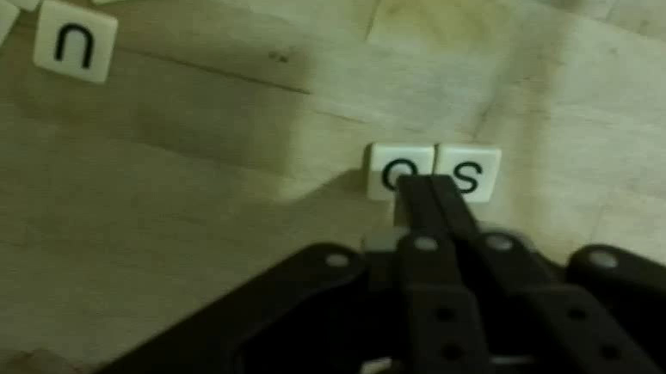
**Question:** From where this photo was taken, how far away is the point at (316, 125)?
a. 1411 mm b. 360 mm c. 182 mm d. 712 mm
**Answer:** c

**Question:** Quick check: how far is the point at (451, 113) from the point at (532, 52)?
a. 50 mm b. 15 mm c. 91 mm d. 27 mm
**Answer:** d

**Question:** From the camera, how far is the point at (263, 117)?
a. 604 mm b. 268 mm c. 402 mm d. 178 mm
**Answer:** d

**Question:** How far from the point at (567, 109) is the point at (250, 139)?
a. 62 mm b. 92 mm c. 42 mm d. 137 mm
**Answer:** b

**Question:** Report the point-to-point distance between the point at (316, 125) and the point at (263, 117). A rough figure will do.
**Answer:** 15 mm

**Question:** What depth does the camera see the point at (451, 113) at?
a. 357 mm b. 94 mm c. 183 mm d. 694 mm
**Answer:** c

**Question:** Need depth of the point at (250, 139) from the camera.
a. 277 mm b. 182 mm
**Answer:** b

